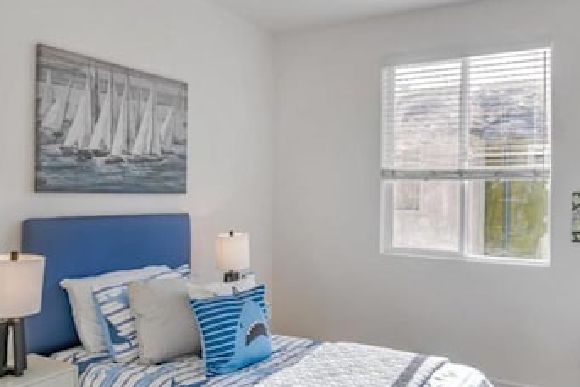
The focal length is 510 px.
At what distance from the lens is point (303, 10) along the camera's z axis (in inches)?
147

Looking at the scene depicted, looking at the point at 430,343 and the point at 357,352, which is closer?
the point at 357,352

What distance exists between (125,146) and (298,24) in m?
1.75

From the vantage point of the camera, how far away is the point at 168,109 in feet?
11.0

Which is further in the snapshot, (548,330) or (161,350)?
(548,330)

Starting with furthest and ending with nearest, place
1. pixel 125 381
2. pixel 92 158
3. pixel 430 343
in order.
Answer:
pixel 430 343, pixel 92 158, pixel 125 381

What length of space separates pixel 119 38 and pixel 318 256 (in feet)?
6.93

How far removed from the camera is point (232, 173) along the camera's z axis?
3913 mm

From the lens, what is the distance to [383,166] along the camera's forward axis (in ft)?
12.5

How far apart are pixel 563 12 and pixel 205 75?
2.42 meters

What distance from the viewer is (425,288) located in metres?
3.57

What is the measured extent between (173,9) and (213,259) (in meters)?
1.74

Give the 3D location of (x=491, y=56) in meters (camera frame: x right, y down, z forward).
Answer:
(1.38, -0.93, 3.35)

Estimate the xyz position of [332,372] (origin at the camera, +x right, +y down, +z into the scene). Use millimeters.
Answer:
(194, 794, 2241)

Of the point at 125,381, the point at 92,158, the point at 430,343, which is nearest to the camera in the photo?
the point at 125,381

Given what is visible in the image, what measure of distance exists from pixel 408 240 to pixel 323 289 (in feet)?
2.62

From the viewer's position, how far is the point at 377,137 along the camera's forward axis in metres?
3.81

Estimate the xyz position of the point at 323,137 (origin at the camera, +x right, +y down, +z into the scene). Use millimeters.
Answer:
(285, -448, 4080)

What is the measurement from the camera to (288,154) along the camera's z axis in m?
4.27

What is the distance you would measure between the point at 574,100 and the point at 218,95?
7.94 feet

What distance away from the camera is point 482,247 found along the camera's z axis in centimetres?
340

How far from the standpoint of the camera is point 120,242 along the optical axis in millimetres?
2993

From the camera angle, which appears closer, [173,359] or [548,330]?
[173,359]
